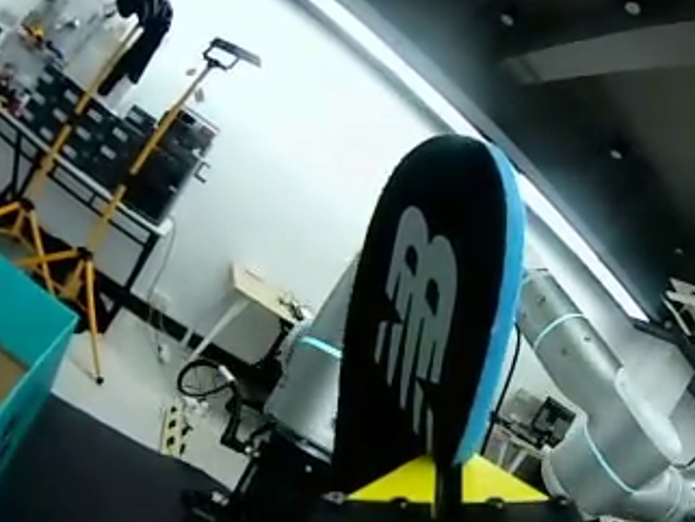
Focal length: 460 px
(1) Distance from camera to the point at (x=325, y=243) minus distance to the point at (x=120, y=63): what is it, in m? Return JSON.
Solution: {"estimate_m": 1.16}
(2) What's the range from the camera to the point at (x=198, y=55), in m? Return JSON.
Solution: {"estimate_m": 3.00}
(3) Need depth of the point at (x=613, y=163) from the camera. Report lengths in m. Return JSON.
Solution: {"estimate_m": 3.73}
